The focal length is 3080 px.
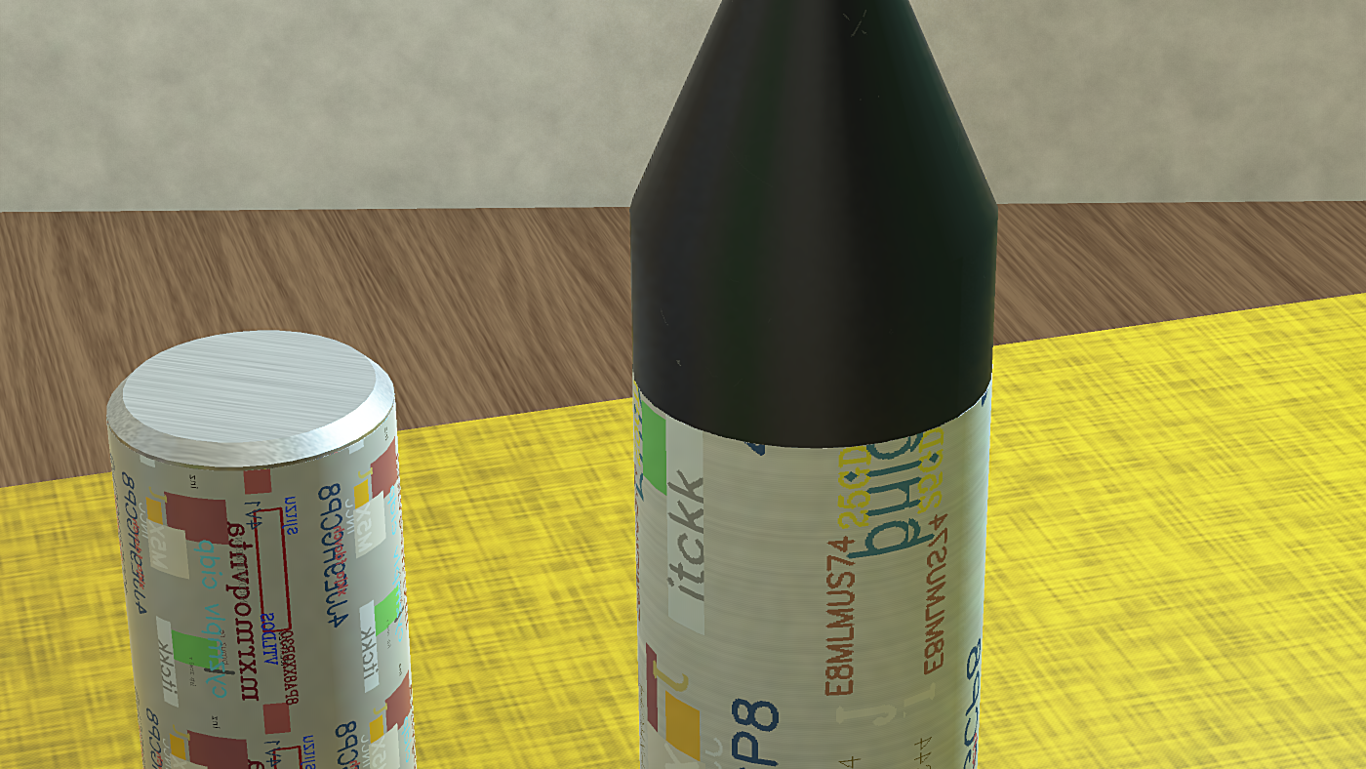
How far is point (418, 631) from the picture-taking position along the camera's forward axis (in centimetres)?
84.6

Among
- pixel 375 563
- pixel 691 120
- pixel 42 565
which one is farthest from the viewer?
pixel 42 565

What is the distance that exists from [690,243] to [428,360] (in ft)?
7.180

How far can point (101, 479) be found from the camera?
92.7 centimetres

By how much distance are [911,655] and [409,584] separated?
25.6cm

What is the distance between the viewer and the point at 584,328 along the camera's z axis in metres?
2.844

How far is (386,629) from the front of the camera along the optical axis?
72.1 cm

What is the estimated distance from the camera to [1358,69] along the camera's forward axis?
3.031m

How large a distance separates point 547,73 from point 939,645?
7.939 ft

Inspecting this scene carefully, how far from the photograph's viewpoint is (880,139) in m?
0.602

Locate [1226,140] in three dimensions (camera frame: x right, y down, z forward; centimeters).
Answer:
(54.1, -24.3, 306.5)

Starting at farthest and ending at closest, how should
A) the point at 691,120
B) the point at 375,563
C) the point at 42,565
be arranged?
the point at 42,565
the point at 375,563
the point at 691,120

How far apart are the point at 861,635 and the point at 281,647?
144mm

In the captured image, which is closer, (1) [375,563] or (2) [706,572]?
(2) [706,572]

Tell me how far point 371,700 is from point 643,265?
15.3 centimetres

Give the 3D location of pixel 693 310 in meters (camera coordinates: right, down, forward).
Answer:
(0.002, -0.015, 0.614)

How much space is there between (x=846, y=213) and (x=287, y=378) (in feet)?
0.554

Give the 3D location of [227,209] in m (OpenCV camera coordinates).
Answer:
(-0.458, -0.176, 3.101)

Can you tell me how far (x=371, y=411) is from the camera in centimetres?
70.0

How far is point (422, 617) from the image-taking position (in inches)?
33.58

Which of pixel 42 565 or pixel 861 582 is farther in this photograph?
pixel 42 565

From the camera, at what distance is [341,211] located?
10.158 feet
